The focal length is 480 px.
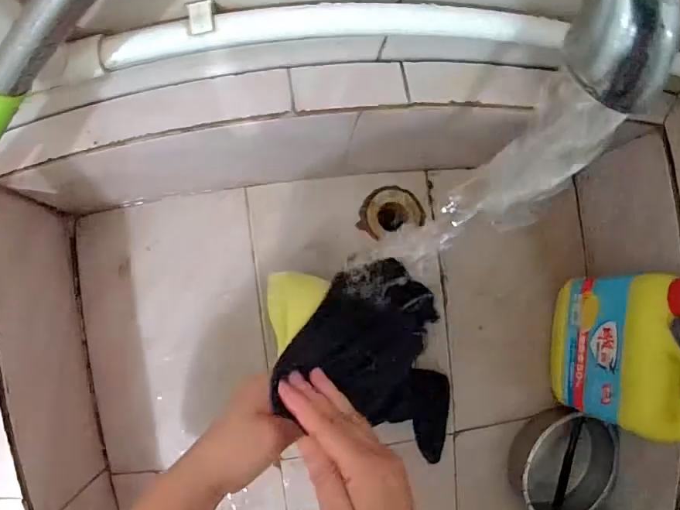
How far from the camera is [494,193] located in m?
0.533

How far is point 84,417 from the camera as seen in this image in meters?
0.431

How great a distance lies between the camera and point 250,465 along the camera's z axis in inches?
11.33

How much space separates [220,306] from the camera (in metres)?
0.489

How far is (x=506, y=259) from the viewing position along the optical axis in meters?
0.531

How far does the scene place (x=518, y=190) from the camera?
0.535 metres

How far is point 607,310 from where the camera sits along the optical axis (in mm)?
417

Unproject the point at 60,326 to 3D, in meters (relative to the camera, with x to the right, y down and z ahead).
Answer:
(-0.285, 0.063, 0.423)

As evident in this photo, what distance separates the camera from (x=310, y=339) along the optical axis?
0.334 metres

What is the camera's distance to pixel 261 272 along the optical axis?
497 millimetres
